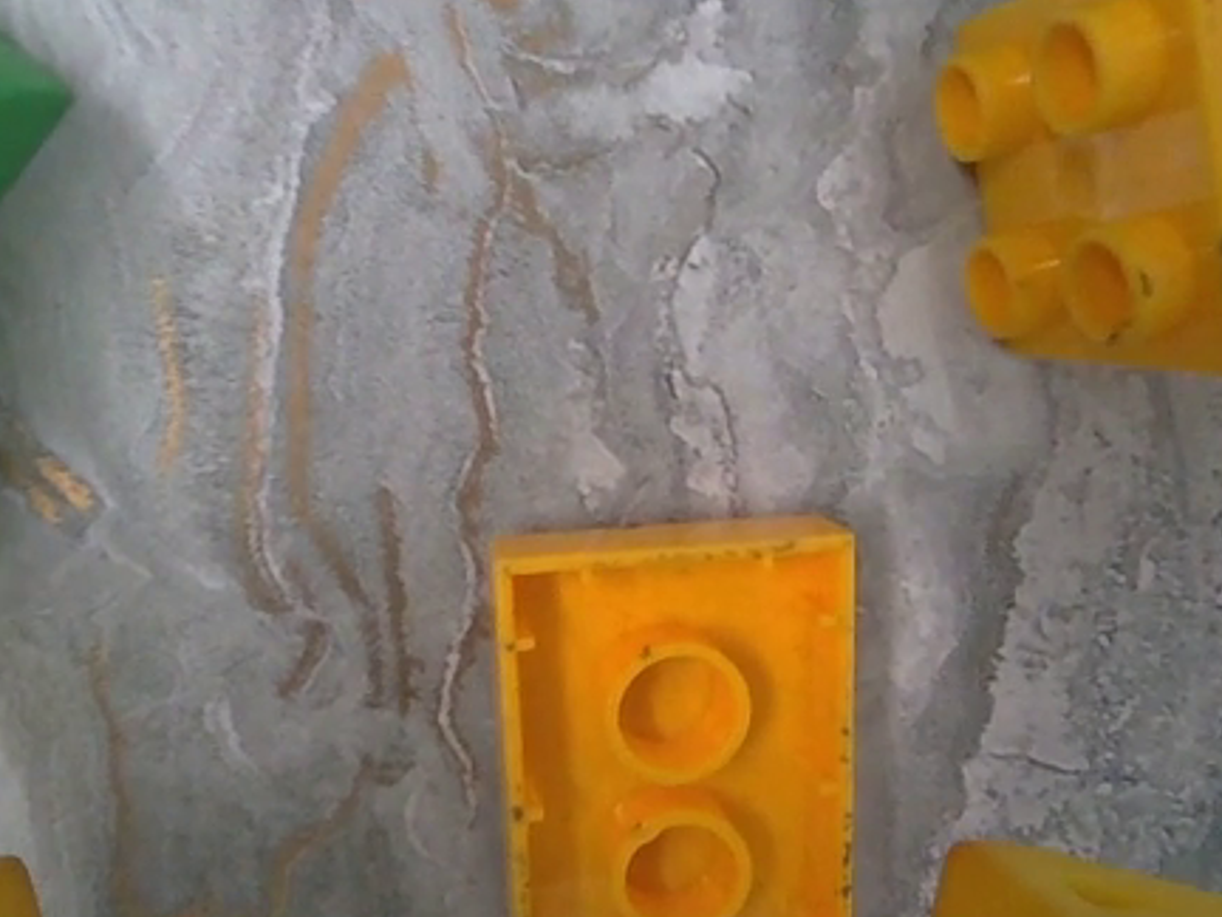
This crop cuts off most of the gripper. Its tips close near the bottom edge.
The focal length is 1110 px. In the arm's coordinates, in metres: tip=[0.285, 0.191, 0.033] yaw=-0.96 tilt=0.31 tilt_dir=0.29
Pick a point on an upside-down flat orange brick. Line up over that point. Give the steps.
Upside-down flat orange brick: pixel (680, 856)
Where the gripper would land: (468, 808)
Gap right in the picture ≈ 0.019 m
Gap up in the picture ≈ -0.001 m
Picture right, in the arm's axes = (cos(yaw), sin(yaw)) = (cos(-0.96), sin(-0.96)) = (0.574, -0.819)
Picture up, in the arm's axes = (-sin(yaw), cos(yaw)) = (0.819, 0.574)
Move = gap right × picture right + gap up × picture up = 0.019 × (0.574, -0.819) + (-0.001) × (0.819, 0.574) = (0.010, -0.016) m
Target = tip + move = (0.285, 0.191) + (0.010, -0.016) = (0.295, 0.175) m
Length of the move = √(0.010² + (-0.016)²) = 0.019 m
Already lined up (within 0.02 m)? 0.019 < 0.02, so yes
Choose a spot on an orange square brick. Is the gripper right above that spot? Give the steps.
Orange square brick: pixel (1166, 131)
Where the gripper would land: (468, 808)
Gap right in the picture ≈ 0.049 m
Gap up in the picture ≈ 0.061 m
Picture right, in the arm's axes = (cos(yaw), sin(yaw)) = (cos(-0.96), sin(-0.96)) = (0.574, -0.819)
Picture up, in the arm's axes = (-sin(yaw), cos(yaw)) = (0.819, 0.574)
Move = gap right × picture right + gap up × picture up = 0.049 × (0.574, -0.819) + 0.061 × (0.819, 0.574) = (0.078, -0.005) m
Target = tip + move = (0.285, 0.191) + (0.078, -0.005) = (0.363, 0.186) m
Length of the move = √(0.078² + (-0.005)²) = 0.078 m
Lined up (within 0.02 m)? 0.078 ≥ 0.02, so no
